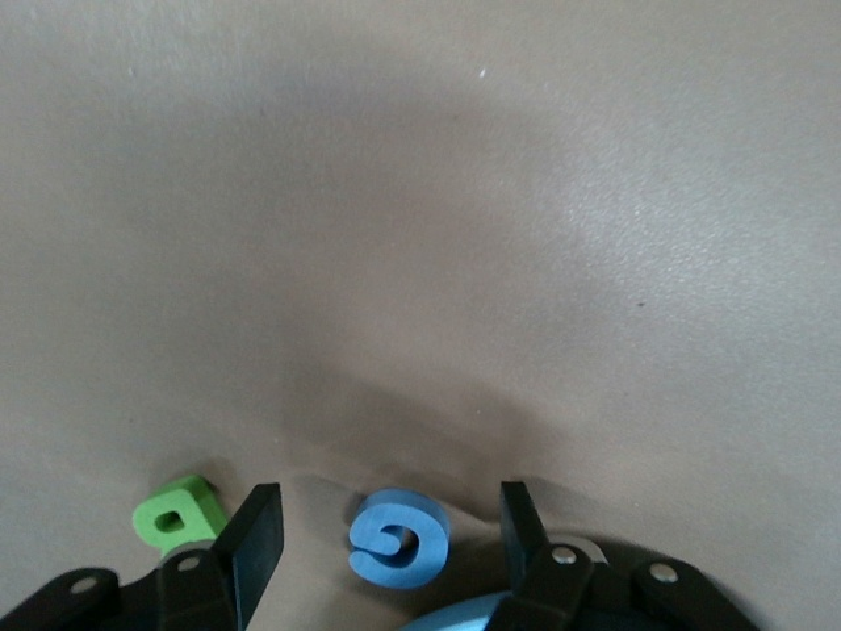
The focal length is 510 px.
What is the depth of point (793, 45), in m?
0.12
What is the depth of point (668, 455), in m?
0.15
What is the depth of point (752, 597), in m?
0.16
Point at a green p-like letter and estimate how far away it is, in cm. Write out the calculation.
Location: (181, 513)
Edge pixels: (140, 536), (216, 498)
Apparent size = √((216 − 140)² + (536 − 498)²) = 85 px
Physical size ≈ 2.7 cm
Depth = focal length × physical size ÷ apparent size = 510 × 2.7 ÷ 85 = 16.2 cm
